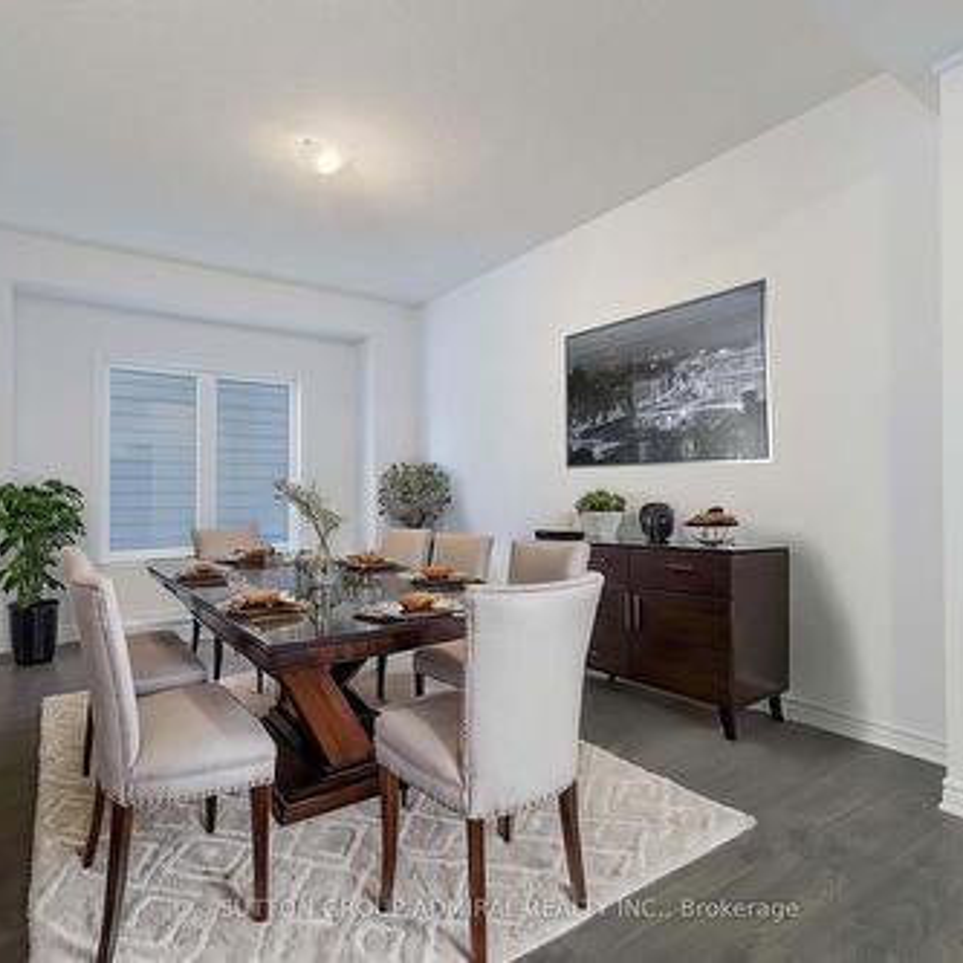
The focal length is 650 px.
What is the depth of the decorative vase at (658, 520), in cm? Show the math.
Opposite edges: (656, 501), (656, 544)
Actual size: about 23.1 cm
Size in the image = 544 - 501 = 43 px
Distance from the camera = focal length * actual size / size in the image = 650 * 23.1 / 43 = 349.2 cm
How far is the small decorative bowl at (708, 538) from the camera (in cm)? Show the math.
Opposite edges: (687, 534), (735, 535)
Actual size: about 24.0 cm
Size in the image = sqrt((735 - 687)^2 + (535 - 534)^2) = 48 px
Distance from the camera = focal length * actual size / size in the image = 650 * 24.0 / 48 = 325.0 cm
